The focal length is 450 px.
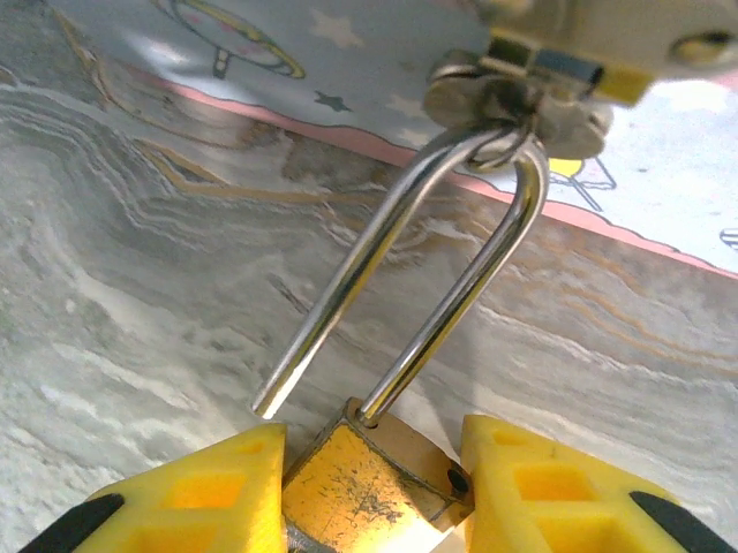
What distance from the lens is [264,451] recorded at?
0.078 meters

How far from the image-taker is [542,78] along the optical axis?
0.045 meters

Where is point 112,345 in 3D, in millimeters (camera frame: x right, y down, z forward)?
(-57, 15, 99)

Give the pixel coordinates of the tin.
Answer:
(346, 58)

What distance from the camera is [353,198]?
3.88 inches

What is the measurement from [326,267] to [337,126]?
1.17 inches

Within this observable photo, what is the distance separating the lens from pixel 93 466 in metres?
0.098

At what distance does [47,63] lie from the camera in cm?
10.0

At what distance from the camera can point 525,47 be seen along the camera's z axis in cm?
4.3

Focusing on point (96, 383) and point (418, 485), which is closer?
point (418, 485)

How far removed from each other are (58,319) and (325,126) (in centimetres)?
7.3

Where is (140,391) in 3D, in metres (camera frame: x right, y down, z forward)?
(-0.051, 0.025, 0.098)

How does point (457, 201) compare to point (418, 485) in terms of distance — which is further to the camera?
point (457, 201)

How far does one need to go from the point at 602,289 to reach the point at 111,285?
0.353 ft

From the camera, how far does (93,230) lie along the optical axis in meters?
0.099

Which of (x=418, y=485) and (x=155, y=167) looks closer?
(x=418, y=485)

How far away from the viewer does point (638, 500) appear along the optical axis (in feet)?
0.198

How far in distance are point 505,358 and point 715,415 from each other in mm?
47
